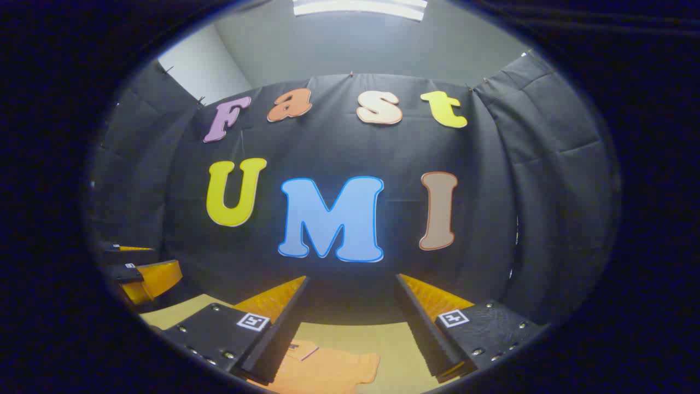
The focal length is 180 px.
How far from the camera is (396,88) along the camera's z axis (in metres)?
1.044

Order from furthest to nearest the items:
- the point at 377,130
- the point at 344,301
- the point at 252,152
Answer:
1. the point at 377,130
2. the point at 252,152
3. the point at 344,301

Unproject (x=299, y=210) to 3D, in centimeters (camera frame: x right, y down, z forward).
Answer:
(-18.2, 3.8, 60.3)

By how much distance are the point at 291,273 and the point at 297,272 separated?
0.090 ft

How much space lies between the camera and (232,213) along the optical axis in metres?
0.581

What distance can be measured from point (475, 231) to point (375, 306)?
1.701 feet

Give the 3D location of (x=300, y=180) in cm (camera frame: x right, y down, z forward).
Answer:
(-19.7, -9.4, 66.5)

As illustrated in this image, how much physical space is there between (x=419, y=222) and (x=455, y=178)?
302 millimetres

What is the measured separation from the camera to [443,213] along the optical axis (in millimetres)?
611

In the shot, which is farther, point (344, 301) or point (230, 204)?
point (230, 204)

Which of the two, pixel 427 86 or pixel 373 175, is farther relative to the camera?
pixel 427 86

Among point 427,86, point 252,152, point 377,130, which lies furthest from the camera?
point 427,86

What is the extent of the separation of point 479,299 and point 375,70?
2.918 m

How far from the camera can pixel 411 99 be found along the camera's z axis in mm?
1021

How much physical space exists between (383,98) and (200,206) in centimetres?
128.6

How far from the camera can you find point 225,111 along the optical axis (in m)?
0.789

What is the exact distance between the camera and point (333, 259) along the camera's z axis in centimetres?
55.1

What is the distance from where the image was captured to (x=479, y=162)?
703 millimetres

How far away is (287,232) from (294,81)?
54.40 inches

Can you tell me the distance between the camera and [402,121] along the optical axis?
889 mm

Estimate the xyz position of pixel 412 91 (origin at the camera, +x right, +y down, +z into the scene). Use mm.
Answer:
(471, -958, 1043)

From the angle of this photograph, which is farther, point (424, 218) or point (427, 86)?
point (427, 86)

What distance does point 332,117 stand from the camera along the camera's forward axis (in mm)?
850
